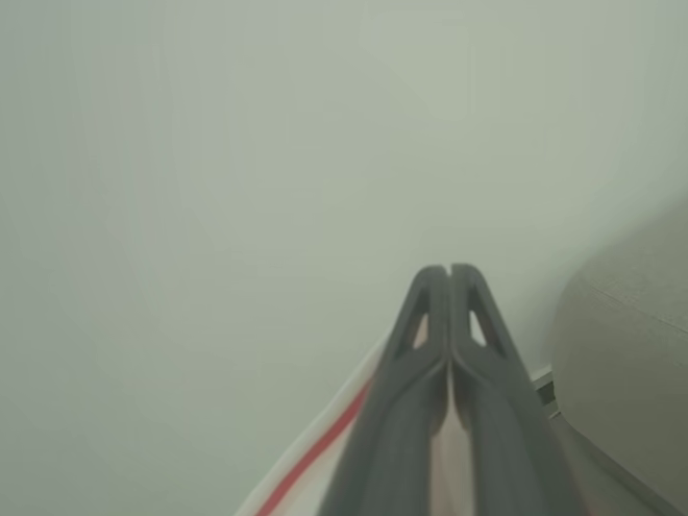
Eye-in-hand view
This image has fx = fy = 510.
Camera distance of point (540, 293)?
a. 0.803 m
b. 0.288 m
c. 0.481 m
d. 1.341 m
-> a.
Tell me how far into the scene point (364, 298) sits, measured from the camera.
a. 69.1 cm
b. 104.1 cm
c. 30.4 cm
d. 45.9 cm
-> a.
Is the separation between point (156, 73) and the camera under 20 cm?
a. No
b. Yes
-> a.
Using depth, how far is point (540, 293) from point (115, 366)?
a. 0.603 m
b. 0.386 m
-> a.
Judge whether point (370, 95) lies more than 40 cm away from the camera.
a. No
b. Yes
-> b.
